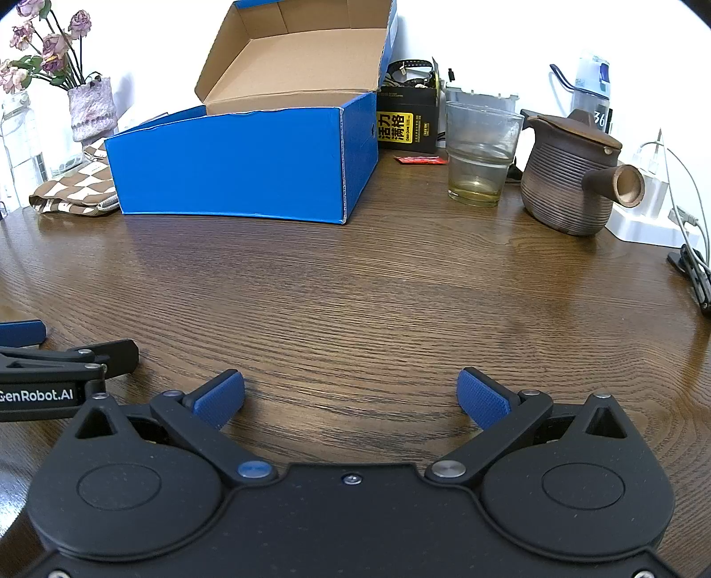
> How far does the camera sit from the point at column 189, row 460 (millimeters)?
53
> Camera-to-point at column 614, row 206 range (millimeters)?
287
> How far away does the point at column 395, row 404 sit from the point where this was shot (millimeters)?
148
